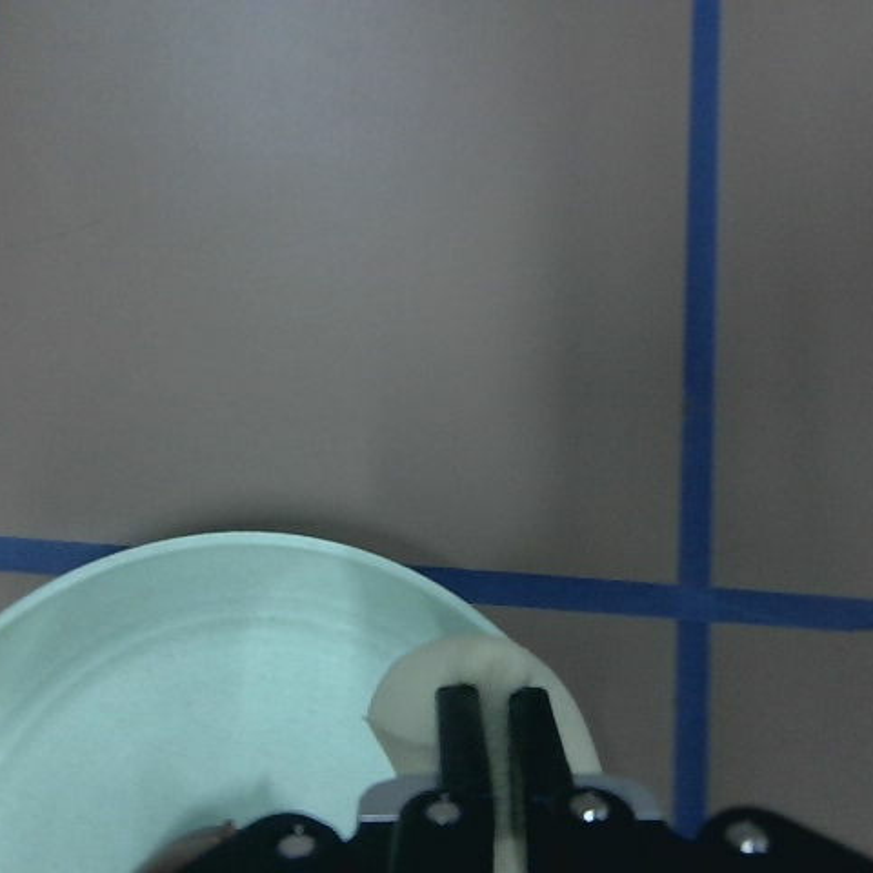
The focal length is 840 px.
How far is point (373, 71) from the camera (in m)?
0.273
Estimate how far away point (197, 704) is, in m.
0.231
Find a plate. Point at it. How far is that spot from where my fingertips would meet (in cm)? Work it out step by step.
Where the fingertips would meet: pixel (490, 741), depth ~ 16.0 cm
Plate: pixel (179, 686), depth ~ 23.2 cm
Forward = object depth - fingertip depth = 23.2 - 16.0 = 7.2 cm
Right of the fingertips ~ -8.0 cm
Down from the fingertips ~ 1.1 cm
Straight-line distance = sqrt(forward**2 + right**2 + down**2) = sqrt(7.2**2 + (-8.0)**2 + 1.1**2) = 10.8 cm
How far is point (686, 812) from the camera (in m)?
0.237
